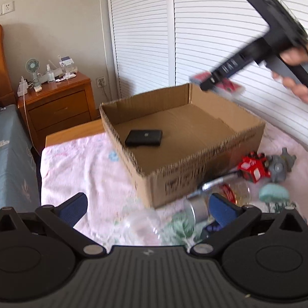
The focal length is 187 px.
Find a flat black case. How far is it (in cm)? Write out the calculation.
Pixel: (143, 138)
Opposite edges: (126, 138), (161, 138)
Span in pixels = 161 - 126 = 35 px
Actual span ≈ 6.9 cm
Distance = focal length * actual span / span in pixels = 187 * 6.9 / 35 = 36.9 cm
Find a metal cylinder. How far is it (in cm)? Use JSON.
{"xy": [197, 209], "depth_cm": 21.8}
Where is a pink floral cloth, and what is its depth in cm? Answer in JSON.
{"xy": [80, 167], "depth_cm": 34.5}
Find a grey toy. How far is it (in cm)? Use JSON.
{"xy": [280, 164], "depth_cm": 26.1}
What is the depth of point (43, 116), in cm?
98.7
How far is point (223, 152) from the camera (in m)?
0.266
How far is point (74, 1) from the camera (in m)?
0.980
